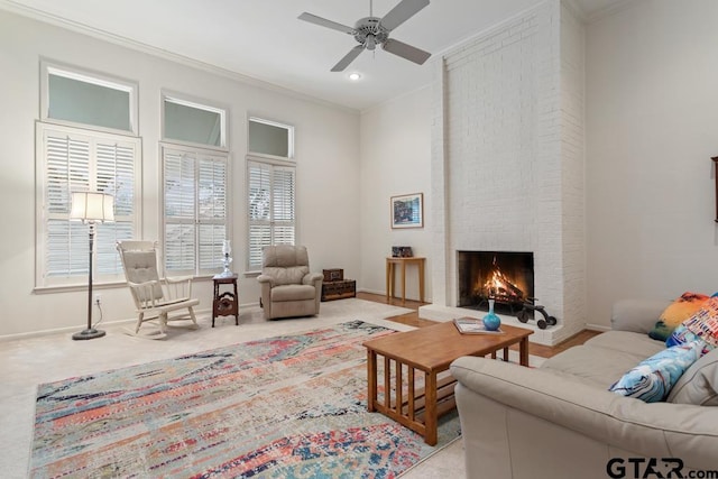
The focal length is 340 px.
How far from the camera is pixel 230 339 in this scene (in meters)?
3.81

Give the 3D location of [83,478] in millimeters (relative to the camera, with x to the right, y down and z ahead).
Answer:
(-1324, 1148, 1636)

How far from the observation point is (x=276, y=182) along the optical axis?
5.89 m

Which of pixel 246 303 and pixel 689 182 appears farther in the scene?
pixel 246 303

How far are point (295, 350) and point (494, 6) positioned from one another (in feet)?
14.0

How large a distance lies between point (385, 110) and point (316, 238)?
9.11ft

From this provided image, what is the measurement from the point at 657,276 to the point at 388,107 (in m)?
4.83

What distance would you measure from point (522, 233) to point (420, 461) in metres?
3.05

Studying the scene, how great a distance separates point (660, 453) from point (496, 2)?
14.1 ft

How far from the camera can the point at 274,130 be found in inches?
236

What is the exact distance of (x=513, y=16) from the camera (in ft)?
12.9

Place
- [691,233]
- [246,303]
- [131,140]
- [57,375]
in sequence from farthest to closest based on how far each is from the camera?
[246,303] > [131,140] > [691,233] > [57,375]

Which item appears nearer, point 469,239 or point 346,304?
point 469,239

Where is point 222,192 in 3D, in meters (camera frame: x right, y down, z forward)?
(-2.11, -0.73, 5.28)

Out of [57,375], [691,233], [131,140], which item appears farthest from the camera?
[131,140]

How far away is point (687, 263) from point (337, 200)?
5.06m

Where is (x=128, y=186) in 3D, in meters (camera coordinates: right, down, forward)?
(-3.05, -0.70, 4.50)

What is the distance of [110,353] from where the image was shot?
3363 millimetres

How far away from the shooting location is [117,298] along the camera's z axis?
14.5ft

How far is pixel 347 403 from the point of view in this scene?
232 centimetres

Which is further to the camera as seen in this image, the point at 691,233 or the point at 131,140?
the point at 131,140

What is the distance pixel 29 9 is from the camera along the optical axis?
3811 mm

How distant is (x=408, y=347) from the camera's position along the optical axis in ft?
7.08
